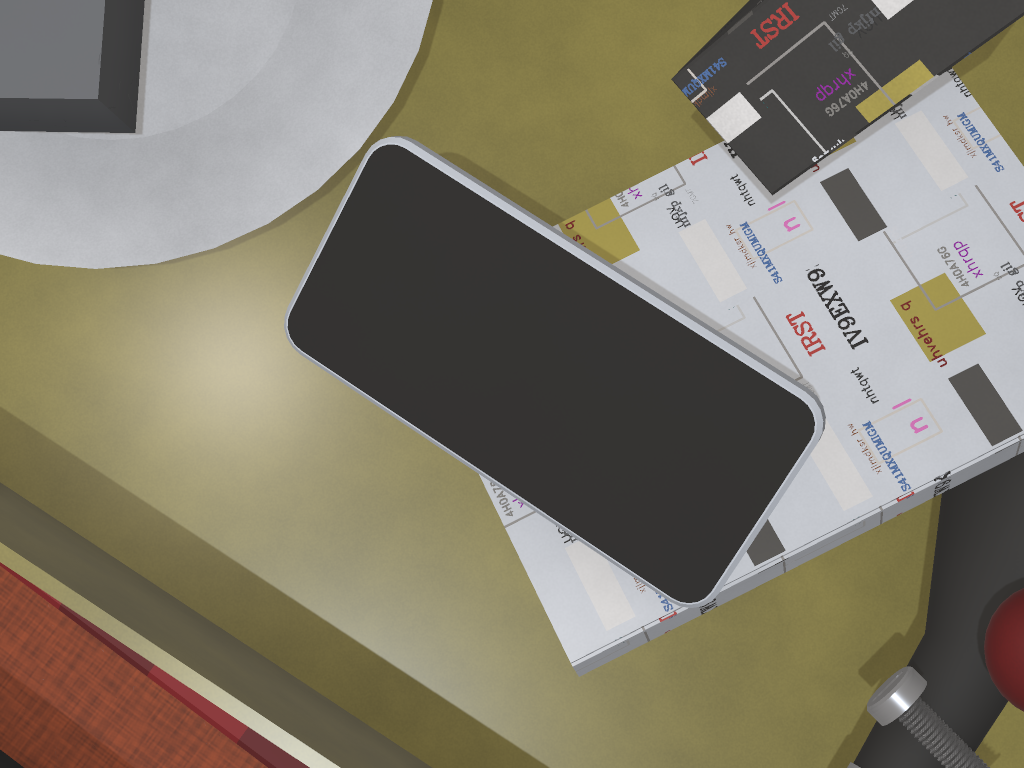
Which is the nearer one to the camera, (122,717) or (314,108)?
(314,108)

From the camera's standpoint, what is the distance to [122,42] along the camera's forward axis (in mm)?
541

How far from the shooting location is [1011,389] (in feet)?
1.574

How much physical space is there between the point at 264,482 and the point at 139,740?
946 mm

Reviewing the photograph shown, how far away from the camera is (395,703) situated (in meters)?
0.547

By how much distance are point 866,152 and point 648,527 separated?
0.479 feet

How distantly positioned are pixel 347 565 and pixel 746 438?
164mm

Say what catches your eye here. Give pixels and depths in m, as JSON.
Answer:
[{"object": "phone", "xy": [551, 372], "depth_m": 0.465}]

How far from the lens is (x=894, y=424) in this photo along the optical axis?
0.482 metres

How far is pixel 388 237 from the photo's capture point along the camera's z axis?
47.2cm

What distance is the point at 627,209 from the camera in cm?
52.6

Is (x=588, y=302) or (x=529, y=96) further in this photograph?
(x=529, y=96)

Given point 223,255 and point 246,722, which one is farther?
point 223,255

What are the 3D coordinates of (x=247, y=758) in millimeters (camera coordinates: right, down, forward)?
(-231, 326, 1427)

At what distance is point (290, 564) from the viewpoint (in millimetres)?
552

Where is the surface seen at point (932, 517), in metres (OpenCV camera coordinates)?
(0.143, 0.045, 0.557)

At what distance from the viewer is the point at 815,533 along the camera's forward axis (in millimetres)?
474

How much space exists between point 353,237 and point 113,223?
115 millimetres
